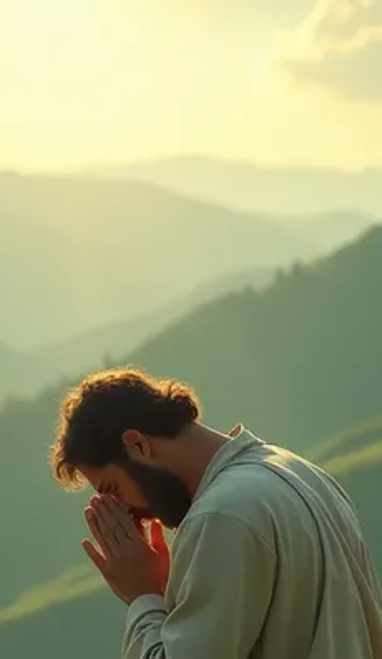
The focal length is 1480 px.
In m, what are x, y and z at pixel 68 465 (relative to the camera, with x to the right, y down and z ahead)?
(-0.54, 0.61, 6.56)

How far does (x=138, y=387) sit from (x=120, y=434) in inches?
8.7

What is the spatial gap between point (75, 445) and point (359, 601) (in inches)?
57.2

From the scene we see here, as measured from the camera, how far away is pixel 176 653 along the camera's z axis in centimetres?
595

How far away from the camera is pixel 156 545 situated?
6.88 metres

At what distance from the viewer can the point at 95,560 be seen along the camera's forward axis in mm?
6760

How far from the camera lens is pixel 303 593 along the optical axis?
20.5 feet

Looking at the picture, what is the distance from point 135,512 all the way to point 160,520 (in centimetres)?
12

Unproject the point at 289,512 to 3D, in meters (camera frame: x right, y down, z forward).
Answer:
(0.41, 0.77, 6.16)

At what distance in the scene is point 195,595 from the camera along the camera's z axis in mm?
5983

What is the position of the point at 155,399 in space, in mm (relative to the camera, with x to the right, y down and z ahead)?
(-158, 309, 6520)

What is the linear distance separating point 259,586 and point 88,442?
1019mm

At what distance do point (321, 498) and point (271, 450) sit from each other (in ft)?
1.21

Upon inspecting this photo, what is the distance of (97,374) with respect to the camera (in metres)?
6.42

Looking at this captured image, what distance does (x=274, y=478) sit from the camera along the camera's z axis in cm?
627

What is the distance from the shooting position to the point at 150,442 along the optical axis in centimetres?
651

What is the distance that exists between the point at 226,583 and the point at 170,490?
2.43 ft

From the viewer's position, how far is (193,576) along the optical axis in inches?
235
